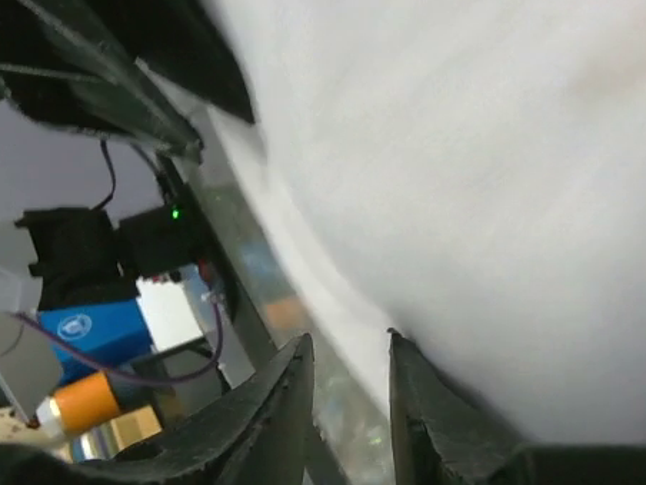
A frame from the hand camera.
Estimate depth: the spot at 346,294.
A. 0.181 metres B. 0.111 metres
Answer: A
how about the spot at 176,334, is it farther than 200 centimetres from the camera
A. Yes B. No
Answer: A
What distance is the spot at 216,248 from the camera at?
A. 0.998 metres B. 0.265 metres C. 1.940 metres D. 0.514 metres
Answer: D
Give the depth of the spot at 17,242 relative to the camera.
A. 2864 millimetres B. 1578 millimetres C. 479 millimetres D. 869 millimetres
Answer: C
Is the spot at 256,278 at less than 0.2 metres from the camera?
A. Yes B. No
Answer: B
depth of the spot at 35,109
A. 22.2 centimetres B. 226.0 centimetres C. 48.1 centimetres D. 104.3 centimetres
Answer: A
